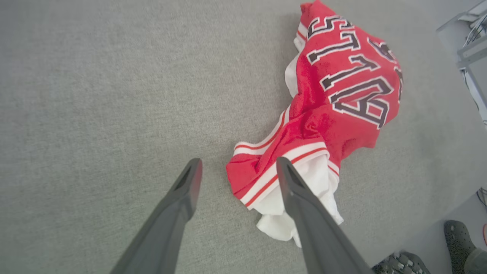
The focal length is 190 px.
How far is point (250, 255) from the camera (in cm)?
18.7
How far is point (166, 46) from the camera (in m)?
0.213
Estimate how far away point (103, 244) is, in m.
0.151
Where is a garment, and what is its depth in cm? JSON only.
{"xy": [342, 95], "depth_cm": 19.1}
